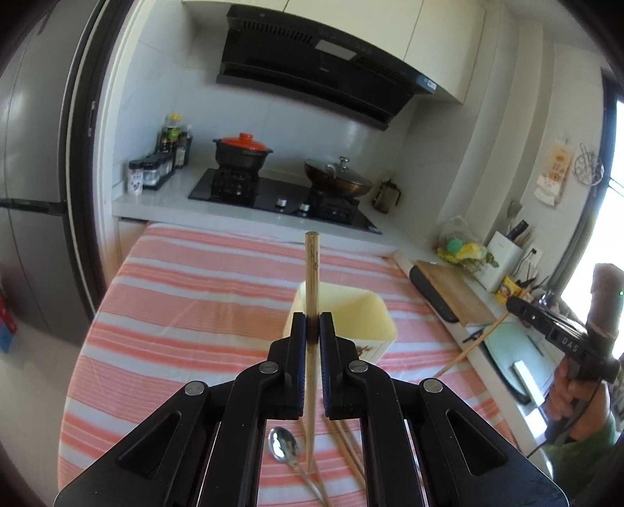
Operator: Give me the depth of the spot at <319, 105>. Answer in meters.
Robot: Roughly 1.047 m.
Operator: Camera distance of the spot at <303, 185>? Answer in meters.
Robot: The depth is 1.270 m.
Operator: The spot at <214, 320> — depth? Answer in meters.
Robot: Estimated at 0.424 m.
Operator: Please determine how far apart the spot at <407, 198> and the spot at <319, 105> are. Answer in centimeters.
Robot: Straight line: 66.9 cm.
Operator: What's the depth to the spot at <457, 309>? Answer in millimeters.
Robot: Roughly 600 mm from the viewpoint.
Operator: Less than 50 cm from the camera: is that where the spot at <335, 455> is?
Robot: Yes
